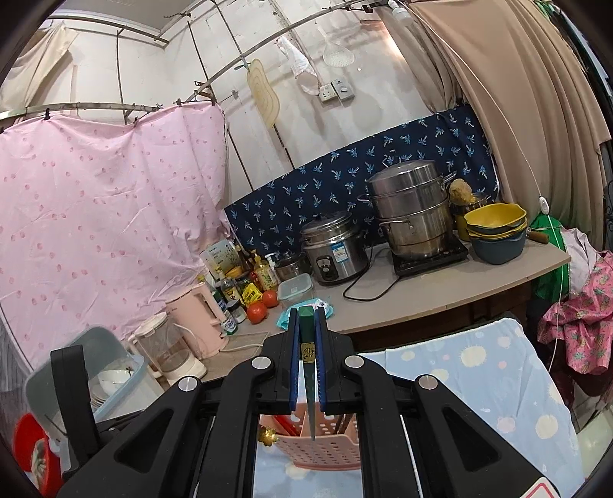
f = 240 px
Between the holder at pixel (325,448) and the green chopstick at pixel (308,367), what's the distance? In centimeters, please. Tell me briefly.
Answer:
Looks like 26.3 cm.
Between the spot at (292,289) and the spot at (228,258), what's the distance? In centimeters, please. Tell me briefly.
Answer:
Looks like 51.5 cm.
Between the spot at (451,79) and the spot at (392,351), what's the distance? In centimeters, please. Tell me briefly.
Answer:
Looks like 116.4 cm.
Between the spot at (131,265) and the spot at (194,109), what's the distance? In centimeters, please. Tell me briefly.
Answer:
Looks like 90.9 cm.
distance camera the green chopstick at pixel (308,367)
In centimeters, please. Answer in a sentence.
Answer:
The depth is 10.9 cm.
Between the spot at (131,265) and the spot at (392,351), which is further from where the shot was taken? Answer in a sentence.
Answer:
I think the spot at (131,265).
